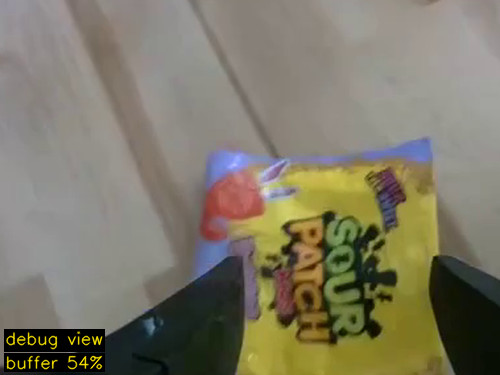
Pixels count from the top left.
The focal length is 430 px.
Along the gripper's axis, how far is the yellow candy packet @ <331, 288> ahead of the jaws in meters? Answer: about 0.011 m
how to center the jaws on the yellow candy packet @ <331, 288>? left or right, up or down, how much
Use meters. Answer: left: 0.004 m, down: 0.009 m
